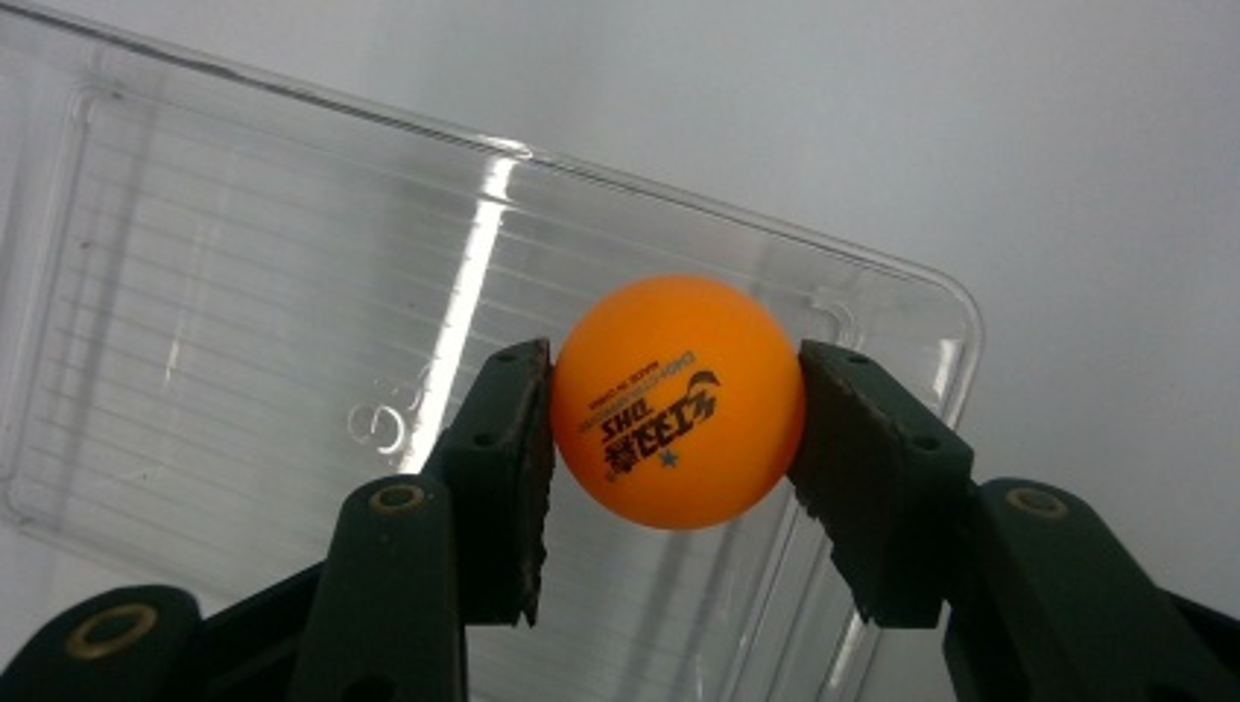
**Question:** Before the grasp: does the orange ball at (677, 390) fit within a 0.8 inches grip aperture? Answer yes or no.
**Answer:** no

